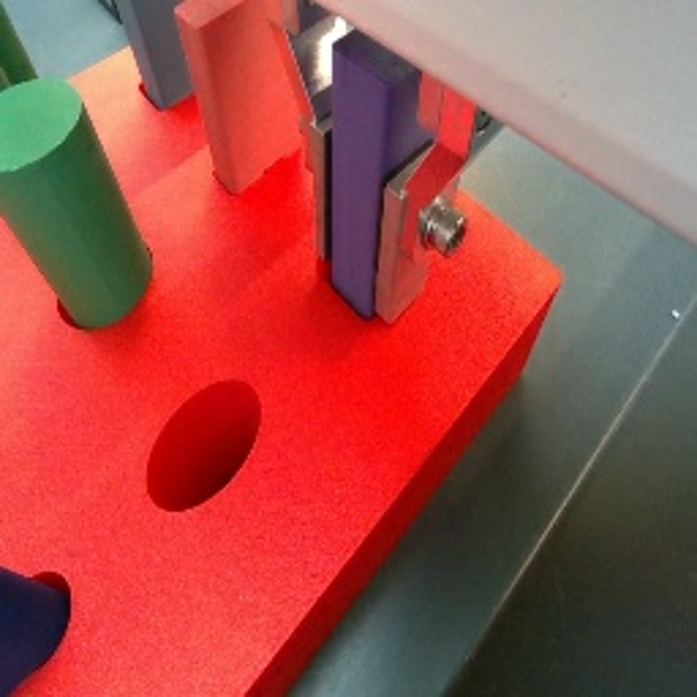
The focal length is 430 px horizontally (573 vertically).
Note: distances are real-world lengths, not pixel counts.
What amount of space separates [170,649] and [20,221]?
9.7cm

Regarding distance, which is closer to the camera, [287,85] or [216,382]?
[216,382]

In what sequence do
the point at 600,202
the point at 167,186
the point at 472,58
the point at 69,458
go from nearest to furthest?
the point at 472,58
the point at 69,458
the point at 167,186
the point at 600,202

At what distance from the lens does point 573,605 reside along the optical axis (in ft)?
0.486

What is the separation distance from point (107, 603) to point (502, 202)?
22.5 centimetres

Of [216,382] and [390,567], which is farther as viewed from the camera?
[390,567]

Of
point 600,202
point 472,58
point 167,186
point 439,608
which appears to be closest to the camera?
point 472,58

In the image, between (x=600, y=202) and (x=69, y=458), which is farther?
(x=600, y=202)

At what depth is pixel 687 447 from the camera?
170 millimetres

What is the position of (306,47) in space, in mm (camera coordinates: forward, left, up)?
(119, 10, 64)

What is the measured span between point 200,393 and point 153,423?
15 mm

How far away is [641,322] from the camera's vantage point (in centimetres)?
19.7

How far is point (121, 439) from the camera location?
13.0cm

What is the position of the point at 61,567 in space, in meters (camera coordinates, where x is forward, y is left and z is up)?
(0.115, 0.076, -0.044)

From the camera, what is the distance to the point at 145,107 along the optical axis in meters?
0.205

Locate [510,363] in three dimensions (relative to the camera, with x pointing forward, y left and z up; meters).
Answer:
(0.151, -0.061, -0.003)

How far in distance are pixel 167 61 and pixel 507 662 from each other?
22.8 centimetres

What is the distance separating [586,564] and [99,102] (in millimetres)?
263

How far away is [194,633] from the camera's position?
0.349 ft

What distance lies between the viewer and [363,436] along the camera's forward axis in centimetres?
12.7

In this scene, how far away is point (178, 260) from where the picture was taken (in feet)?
0.526

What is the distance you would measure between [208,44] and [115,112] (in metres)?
0.095

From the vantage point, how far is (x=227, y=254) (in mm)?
160
